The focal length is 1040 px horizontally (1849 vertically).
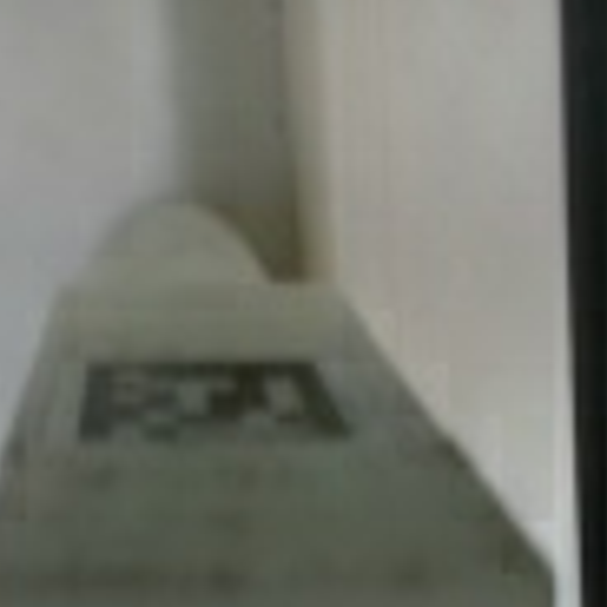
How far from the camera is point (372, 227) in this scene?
12.3 centimetres

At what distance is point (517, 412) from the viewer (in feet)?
0.423

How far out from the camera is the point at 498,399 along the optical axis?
0.421 ft

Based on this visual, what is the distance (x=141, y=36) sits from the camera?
14.0cm

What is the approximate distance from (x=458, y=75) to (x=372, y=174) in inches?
0.44

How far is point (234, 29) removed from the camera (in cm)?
14.2

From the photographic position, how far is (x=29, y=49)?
5.41 inches

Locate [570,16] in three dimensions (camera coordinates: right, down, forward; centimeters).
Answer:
(3.6, -2.2, 15.4)

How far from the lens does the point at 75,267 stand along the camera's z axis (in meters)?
0.141

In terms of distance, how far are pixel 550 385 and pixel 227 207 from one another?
44 millimetres

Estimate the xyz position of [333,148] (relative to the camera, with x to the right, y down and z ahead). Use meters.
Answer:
(0.003, -0.010, 0.121)

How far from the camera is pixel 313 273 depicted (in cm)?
13.6

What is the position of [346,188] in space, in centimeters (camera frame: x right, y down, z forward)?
(0.5, -0.7, 12.2)

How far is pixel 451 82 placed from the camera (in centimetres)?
12.3
